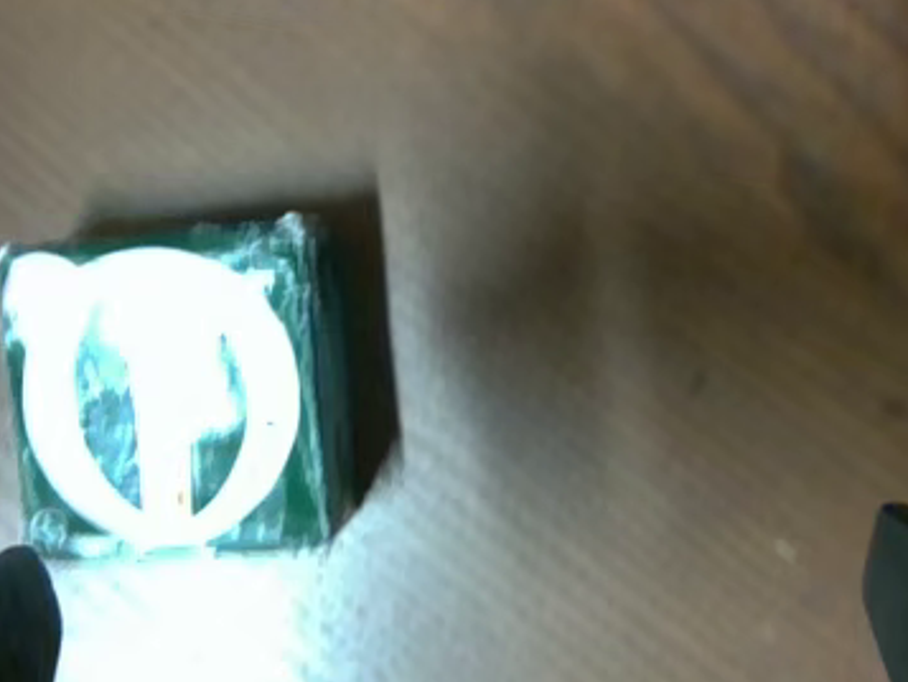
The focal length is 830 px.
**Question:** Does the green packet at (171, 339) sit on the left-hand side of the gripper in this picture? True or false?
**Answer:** true

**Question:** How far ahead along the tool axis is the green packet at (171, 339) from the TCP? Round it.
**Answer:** 6 centimeters

